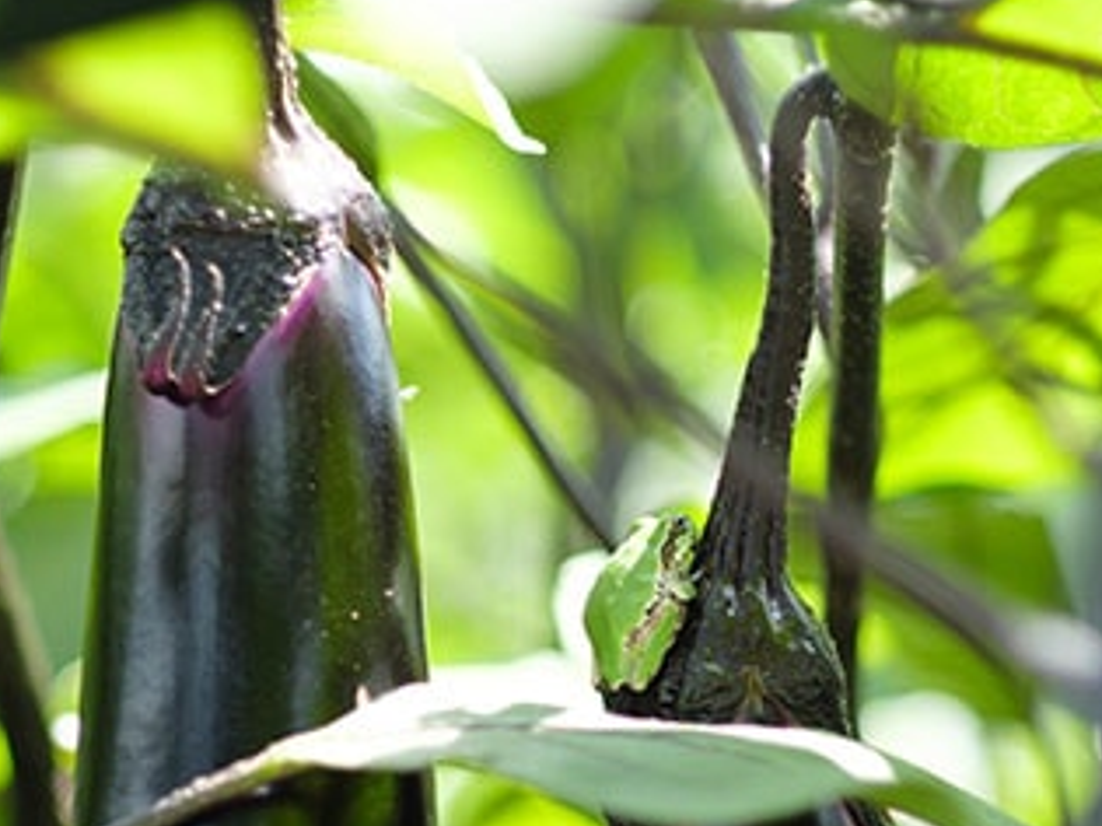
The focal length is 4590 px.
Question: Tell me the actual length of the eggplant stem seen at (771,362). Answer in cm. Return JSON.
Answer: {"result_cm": 7.6}

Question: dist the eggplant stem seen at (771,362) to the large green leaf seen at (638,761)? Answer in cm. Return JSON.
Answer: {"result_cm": 11.4}

